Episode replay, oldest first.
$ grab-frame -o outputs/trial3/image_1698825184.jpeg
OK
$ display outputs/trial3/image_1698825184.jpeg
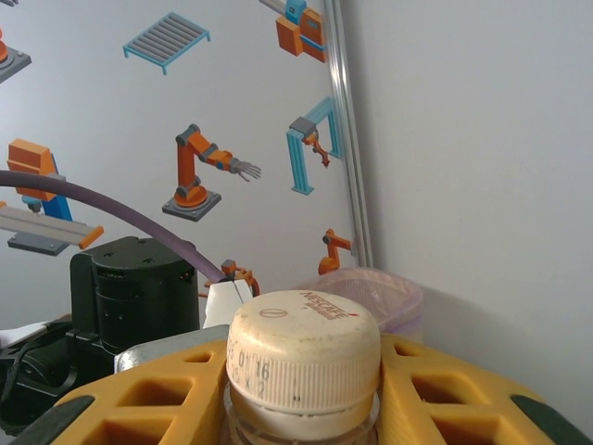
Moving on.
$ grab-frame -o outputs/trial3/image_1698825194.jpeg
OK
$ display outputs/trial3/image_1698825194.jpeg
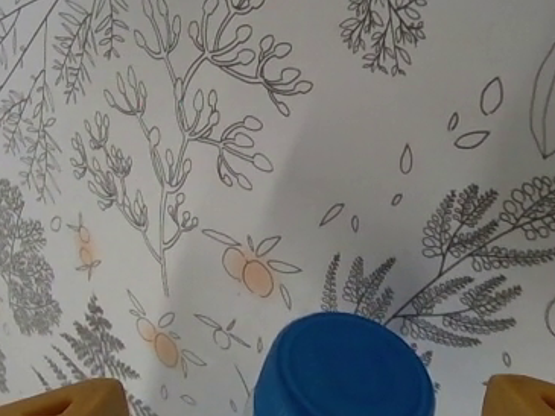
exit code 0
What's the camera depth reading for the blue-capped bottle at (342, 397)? 10.3 centimetres
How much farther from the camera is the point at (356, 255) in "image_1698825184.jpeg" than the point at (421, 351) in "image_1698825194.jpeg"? 85.1 centimetres
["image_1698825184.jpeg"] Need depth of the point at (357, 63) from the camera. 91.3 centimetres
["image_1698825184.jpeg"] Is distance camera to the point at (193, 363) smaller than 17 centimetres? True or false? true
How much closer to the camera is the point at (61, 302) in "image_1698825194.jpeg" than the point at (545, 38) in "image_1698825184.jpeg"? 29.3 centimetres
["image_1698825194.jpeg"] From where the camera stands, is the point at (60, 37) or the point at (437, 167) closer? the point at (437, 167)
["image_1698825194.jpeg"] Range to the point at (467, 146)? 10.8 centimetres
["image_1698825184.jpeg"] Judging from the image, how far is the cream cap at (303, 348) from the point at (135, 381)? 3.3 centimetres
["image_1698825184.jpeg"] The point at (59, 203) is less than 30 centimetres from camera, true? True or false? false
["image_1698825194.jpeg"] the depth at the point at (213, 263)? 16.6 centimetres
